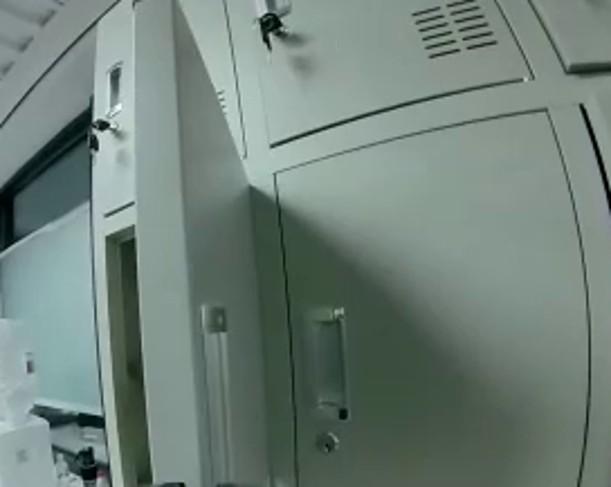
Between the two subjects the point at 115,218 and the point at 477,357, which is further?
the point at 115,218

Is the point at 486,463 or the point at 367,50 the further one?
the point at 367,50

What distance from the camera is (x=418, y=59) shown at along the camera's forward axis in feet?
1.08

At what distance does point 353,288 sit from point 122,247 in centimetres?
37.3

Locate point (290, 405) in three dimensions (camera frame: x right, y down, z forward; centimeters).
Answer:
(-0.9, 16.0, 31.7)

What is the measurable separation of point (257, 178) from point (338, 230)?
0.356ft

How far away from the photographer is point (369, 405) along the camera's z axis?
29.1 centimetres

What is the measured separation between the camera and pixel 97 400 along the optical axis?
1.48 metres

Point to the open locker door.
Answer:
(180, 207)

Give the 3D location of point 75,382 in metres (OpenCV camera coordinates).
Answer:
(-1.345, 0.800, 1.574)

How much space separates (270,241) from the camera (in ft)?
1.17

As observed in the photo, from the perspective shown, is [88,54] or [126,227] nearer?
[126,227]

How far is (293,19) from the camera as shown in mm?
389

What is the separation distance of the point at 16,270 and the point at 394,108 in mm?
2894

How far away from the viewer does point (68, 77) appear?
1548mm

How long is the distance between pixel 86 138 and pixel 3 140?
26.57 inches

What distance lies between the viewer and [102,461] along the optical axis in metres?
1.34

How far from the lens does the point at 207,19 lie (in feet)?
1.46
